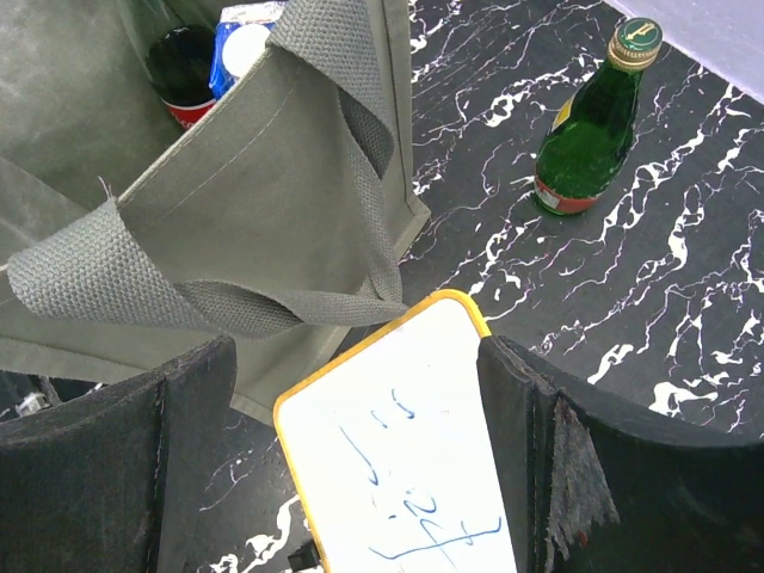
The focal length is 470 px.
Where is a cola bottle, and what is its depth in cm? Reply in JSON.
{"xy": [171, 35], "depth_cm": 31.3}
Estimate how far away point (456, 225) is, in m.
0.455
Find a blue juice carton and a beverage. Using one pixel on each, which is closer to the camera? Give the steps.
Blue juice carton: pixel (245, 26), depth ≈ 23.9 cm
Beverage: pixel (590, 137), depth ≈ 34.3 cm
Comparison: 23.9 < 34.3
Closer: blue juice carton
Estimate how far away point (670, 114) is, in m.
0.463
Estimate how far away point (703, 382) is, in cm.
38.9
